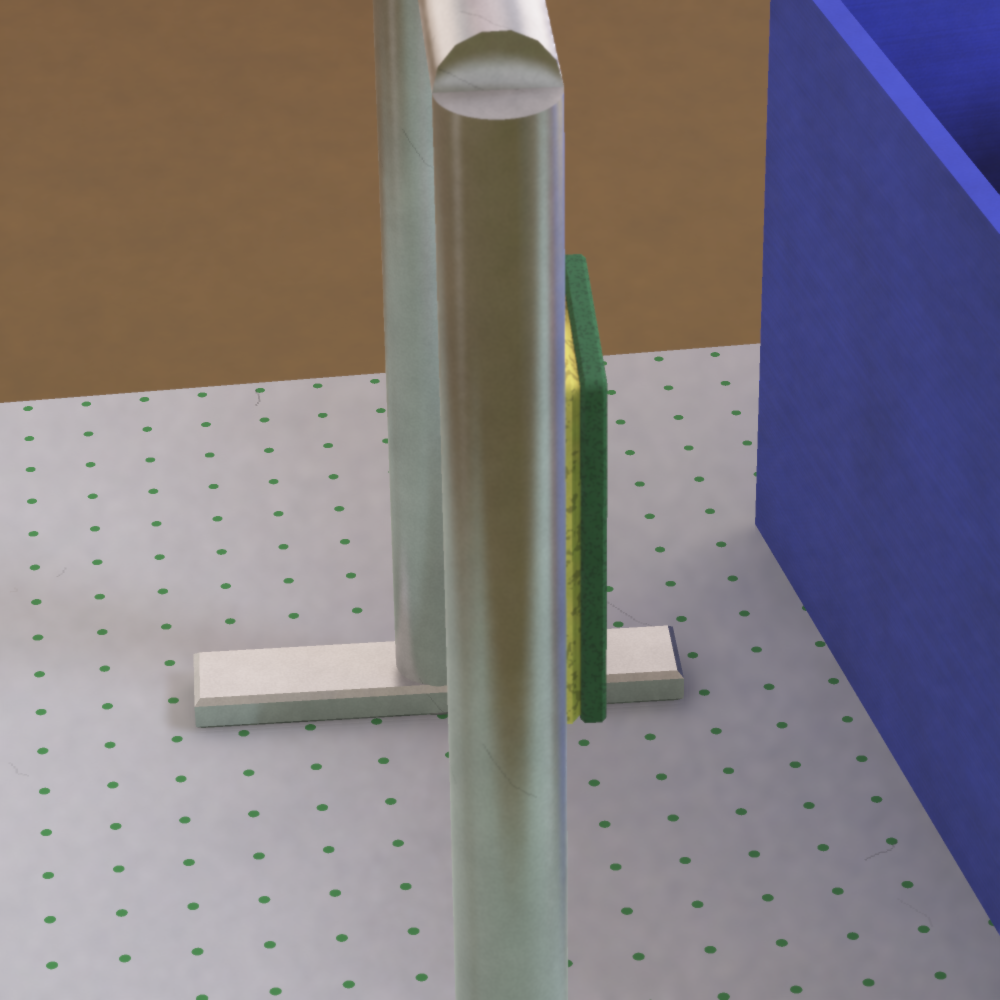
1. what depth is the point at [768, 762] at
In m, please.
1.164
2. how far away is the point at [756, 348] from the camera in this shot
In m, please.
1.387
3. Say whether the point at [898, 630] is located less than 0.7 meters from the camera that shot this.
no
